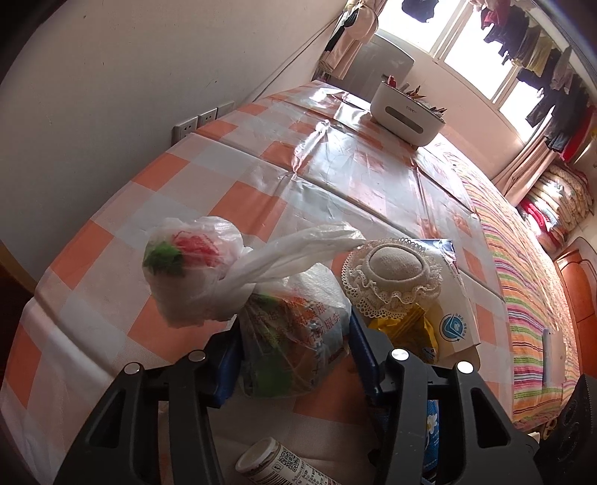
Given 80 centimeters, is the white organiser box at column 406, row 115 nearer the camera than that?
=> yes
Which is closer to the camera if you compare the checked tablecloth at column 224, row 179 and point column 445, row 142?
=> Looks like the checked tablecloth at column 224, row 179.
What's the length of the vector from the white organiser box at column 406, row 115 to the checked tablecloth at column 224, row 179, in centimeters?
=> The distance is about 51 centimeters.
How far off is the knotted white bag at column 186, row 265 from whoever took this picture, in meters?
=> Somewhere near 0.07 meters.
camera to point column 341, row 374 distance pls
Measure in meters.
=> The camera is 0.14 meters from point column 341, row 374.
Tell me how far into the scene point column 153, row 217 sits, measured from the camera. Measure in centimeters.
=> Close to 16 centimeters.
